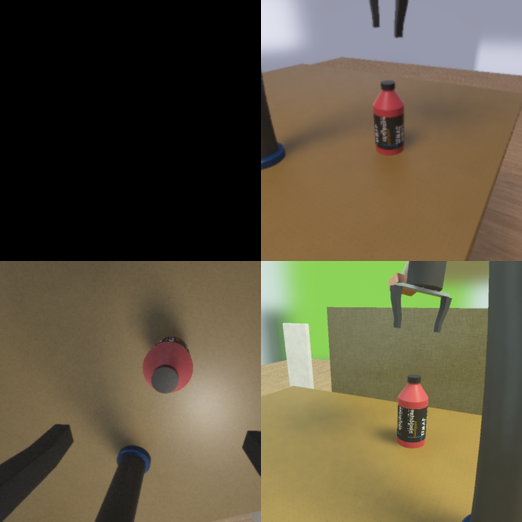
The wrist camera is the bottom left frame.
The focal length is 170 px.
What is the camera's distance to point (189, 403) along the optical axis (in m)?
0.348

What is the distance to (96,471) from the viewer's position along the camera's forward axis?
1.647 feet

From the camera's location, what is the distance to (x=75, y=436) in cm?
47.0

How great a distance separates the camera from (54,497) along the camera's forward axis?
1.977 feet

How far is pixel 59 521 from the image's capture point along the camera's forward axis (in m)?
0.660

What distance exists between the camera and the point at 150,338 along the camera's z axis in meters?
0.326

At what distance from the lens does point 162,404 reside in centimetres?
36.7

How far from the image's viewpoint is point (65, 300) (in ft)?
1.136
